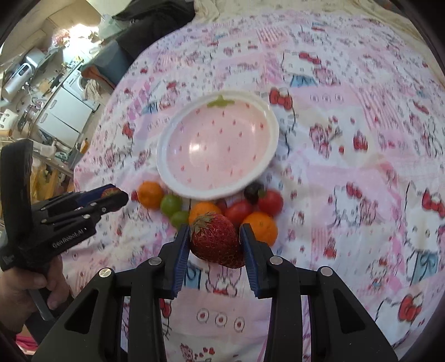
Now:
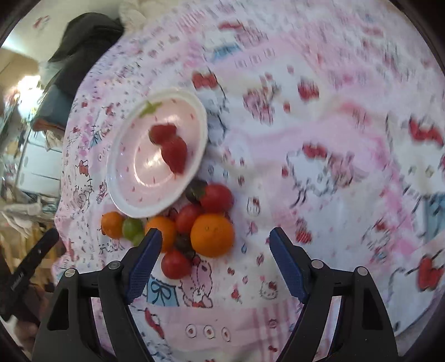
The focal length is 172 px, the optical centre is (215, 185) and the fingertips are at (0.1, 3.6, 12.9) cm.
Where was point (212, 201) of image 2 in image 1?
[269, 203]
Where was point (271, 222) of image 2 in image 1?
[309, 234]
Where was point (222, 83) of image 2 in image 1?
[295, 109]
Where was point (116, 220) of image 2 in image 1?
[156, 191]
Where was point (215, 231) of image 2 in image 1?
[268, 228]
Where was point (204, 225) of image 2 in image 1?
[259, 221]
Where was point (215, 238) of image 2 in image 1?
[265, 233]
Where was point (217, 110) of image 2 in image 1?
[286, 130]
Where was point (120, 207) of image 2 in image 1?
[165, 181]
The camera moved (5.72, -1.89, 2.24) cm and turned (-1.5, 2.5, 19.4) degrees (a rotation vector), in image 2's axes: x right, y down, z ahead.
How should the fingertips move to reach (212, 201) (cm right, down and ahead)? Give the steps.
Match in image 1: (269, 203)
Lens distortion: small
With the camera's turn undone = (269, 203) rotated by (1.5, -2.5, -19.4) degrees = (263, 181)
Shift in x = 263 - 212 = 51 px
Pixels from centre = 263 - 215 = 48 px
Depth = (focal length * move right - pixels from centre * move ahead) / shift = (172 * 5.72 - 48 * 2.24) / 51 = (983.84 - 107.52) / 51 = 876.32 / 51 = 17.2 cm
Right of the camera = (x - centre x) * depth / focal length = (212 - 215) * 17.2 / 172 = -0.3 cm
Down from the camera = (y - centre y) * depth / focal length = (201 - 185) * 17.2 / 172 = 1.6 cm
From the fingertips = (right, down, depth) - fingertips = (-0.3, 1.6, 17.2) - (0.1, 3.6, 12.9) = (-0.4, -2.0, 4.3) cm
Is that point where the fingertips would close? no
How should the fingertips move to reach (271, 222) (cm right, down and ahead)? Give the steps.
Match in image 1: (309, 234)
Lens distortion: too large to triangulate
Depth ≈ 14.6 cm
Right of the camera ≈ 5.0 cm
Down from the camera ≈ 3.3 cm
From the fingertips = (right, down, depth) - fingertips = (5.0, 3.3, 14.6) - (0.1, 3.6, 12.9) = (4.9, -0.3, 1.7) cm
Is that point where the fingertips would close? no
